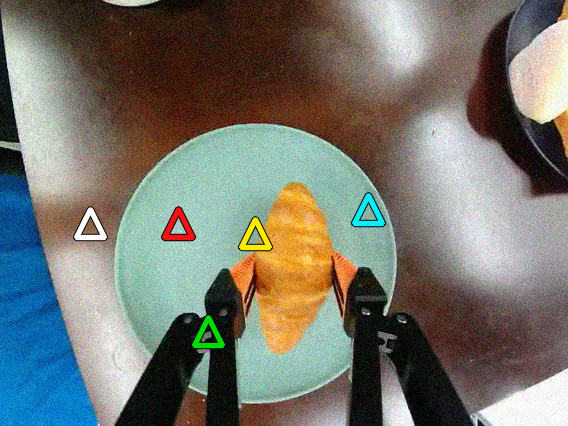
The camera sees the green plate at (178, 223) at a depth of 20 centimetres.
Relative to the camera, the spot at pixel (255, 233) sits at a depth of 21 centimetres.
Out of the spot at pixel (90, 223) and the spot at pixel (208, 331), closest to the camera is the spot at pixel (208, 331).
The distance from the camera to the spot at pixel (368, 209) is 21 centimetres.
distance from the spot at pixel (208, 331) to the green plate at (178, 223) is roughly 12 centimetres
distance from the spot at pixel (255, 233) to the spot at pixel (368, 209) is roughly 11 centimetres
